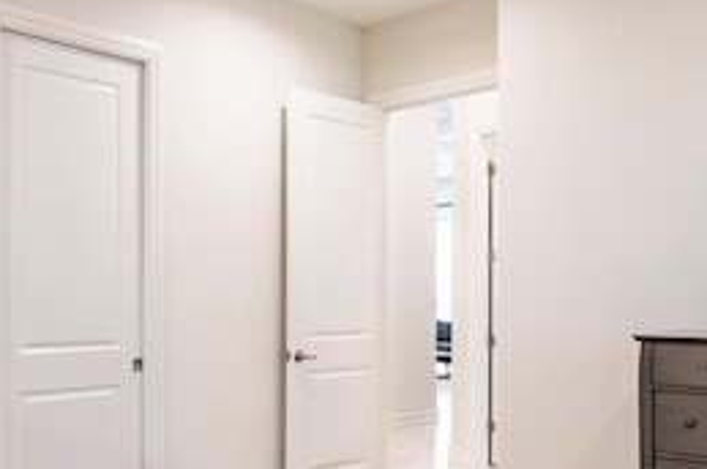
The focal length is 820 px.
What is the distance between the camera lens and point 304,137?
459 cm

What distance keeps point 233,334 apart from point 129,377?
2.24 feet

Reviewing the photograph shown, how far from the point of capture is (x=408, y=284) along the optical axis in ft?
25.8

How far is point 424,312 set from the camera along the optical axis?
804 centimetres

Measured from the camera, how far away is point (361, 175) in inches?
195

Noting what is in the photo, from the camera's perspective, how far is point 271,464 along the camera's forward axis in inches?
174

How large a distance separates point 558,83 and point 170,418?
2.42 metres

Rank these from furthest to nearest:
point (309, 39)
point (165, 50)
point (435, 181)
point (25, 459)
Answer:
point (435, 181), point (309, 39), point (165, 50), point (25, 459)

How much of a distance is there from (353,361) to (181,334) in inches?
47.8

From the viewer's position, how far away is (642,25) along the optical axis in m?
3.87

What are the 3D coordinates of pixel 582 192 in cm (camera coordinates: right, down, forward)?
(100, -18, 399)

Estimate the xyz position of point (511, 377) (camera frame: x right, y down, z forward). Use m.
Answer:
(0.74, 0.70, 4.12)

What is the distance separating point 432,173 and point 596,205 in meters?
3.92

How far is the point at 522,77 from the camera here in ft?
13.8

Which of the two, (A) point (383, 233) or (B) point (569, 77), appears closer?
(B) point (569, 77)

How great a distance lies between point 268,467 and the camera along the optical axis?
4404 mm

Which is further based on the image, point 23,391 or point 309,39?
point 309,39

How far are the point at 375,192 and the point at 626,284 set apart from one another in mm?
1681

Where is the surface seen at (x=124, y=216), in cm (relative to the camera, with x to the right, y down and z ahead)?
(-109, -8, 378)

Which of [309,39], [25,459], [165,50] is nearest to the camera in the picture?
[25,459]

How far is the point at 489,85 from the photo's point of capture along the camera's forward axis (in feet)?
15.5

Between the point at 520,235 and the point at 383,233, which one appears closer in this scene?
the point at 520,235

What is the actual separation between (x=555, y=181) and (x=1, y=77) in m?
2.55
